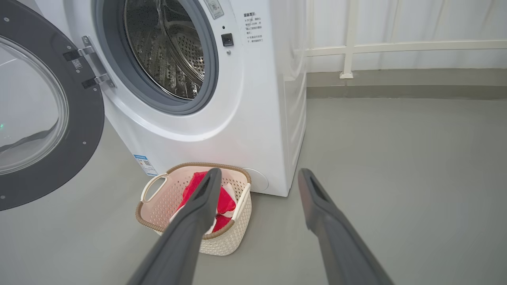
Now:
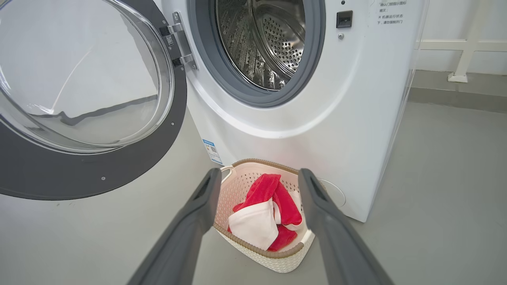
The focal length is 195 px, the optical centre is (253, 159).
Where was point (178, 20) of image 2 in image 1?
[88, 43]
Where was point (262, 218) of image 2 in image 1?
hidden
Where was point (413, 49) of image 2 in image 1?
[275, 59]
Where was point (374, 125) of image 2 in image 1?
[268, 117]
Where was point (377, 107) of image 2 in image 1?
[266, 103]
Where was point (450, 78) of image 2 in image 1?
[341, 76]
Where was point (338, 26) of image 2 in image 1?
[225, 45]
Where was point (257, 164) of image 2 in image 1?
[190, 167]
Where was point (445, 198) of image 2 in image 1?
[343, 167]
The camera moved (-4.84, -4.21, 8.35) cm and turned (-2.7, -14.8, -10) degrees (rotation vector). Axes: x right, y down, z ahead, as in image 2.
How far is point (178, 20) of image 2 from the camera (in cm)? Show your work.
Match in image 1: (88, 43)
Lens distortion: too large to triangulate
Depth: about 49.4 cm
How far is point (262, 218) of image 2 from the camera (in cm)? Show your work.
Match in image 1: hidden, so can't triangulate
Depth: about 47.2 cm
